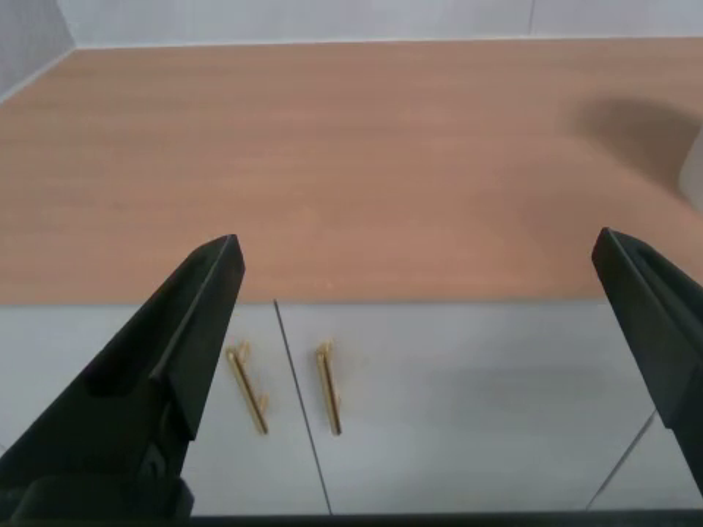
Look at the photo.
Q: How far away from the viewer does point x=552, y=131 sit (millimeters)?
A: I'd say 531 mm.
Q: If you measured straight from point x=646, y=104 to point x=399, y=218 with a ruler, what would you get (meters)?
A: Approximately 0.395 m.
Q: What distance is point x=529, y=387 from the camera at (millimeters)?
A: That's 454 mm.
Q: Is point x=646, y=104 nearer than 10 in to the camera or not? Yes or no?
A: No.
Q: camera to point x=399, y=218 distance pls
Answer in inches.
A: I'd say 16.6 in.
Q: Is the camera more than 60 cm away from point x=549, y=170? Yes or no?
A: No.
